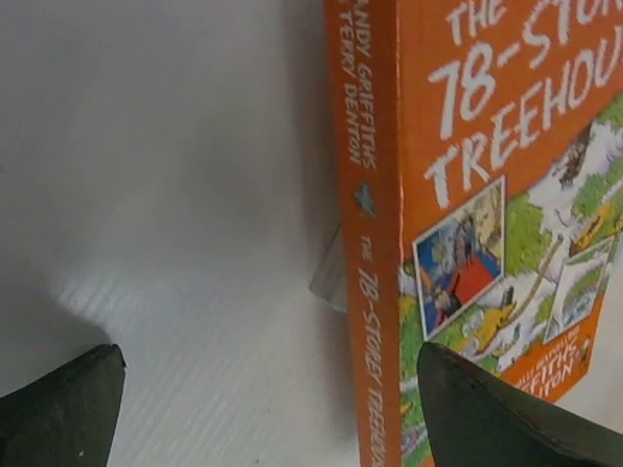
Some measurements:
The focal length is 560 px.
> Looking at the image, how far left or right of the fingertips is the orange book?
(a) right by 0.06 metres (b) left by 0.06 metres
a
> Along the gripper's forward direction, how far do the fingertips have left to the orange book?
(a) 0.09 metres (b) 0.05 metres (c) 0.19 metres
b
